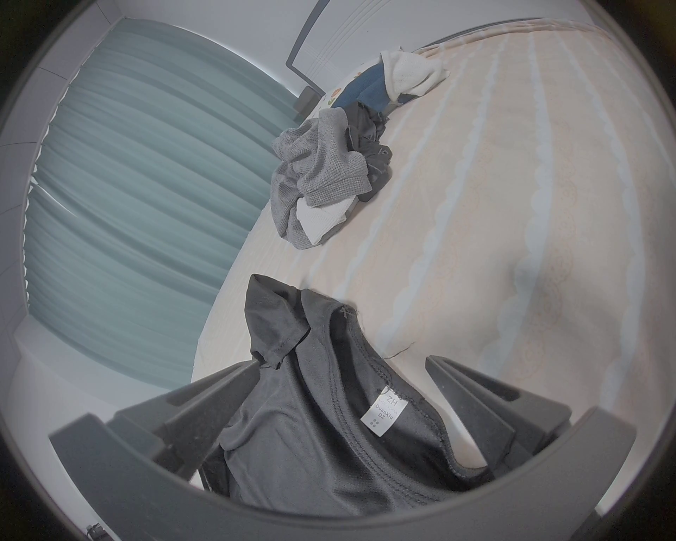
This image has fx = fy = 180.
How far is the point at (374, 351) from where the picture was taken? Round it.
roughly 5 in
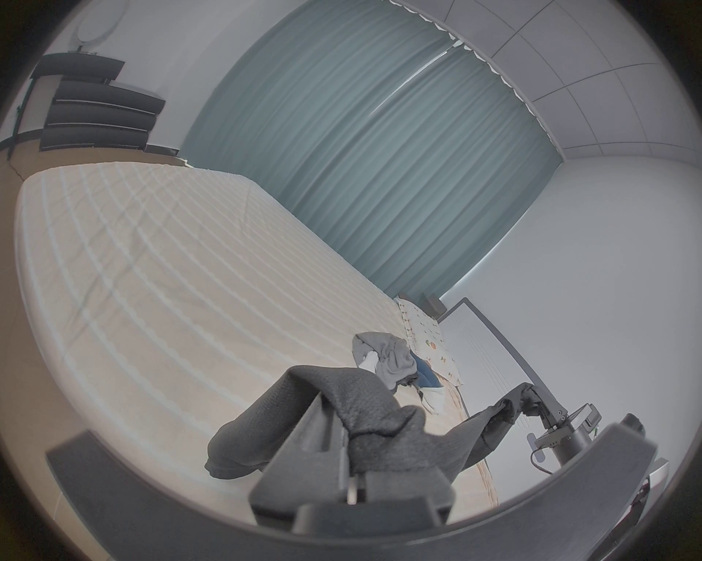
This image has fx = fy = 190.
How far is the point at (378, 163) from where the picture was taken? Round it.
roughly 57 in
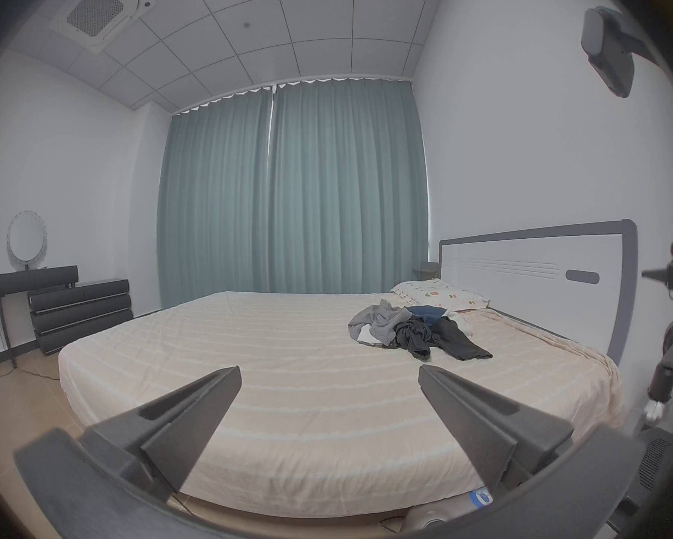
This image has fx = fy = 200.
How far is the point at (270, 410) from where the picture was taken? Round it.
roughly 14 in
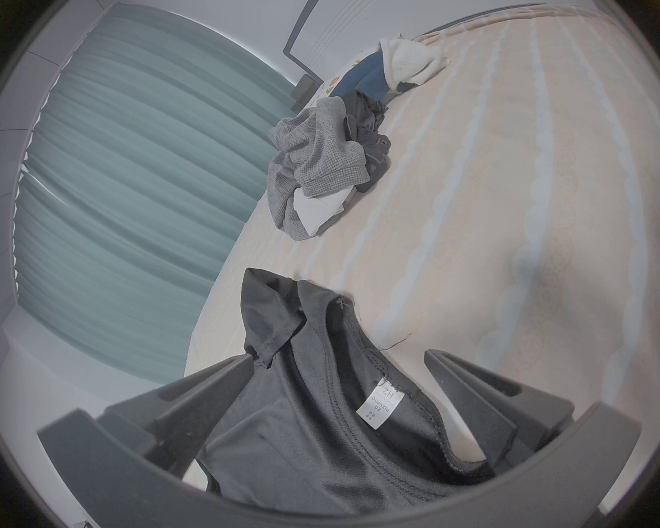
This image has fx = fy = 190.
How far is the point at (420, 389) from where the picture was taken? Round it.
roughly 4 in
